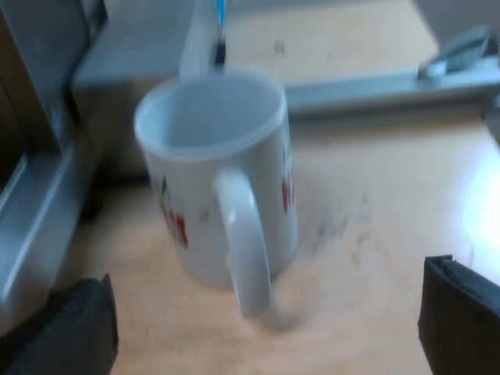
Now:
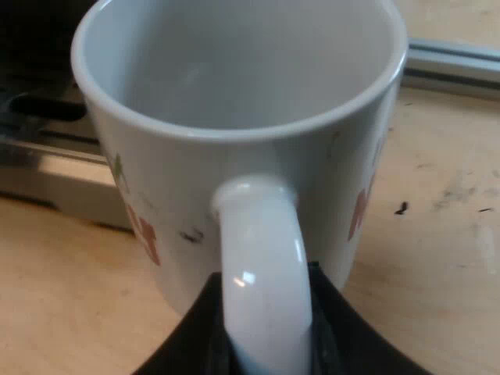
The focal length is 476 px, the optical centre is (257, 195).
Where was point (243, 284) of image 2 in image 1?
moved
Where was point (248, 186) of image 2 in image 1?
moved
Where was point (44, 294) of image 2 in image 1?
out of view
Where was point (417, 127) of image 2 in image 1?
[296, 163]
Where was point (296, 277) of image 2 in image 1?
moved
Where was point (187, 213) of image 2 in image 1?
moved
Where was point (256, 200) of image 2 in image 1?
moved
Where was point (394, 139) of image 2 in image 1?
hidden
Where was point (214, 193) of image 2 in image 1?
moved
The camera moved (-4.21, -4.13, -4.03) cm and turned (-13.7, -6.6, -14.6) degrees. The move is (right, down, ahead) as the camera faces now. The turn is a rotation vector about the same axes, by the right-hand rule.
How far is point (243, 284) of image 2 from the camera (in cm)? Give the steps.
Same point in image 1: it moved, so can't triangulate
Depth by eye ~ 8.0 cm
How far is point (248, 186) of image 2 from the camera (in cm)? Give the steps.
Same point in image 1: it moved, so can't triangulate
Depth by eye ~ 9.7 cm
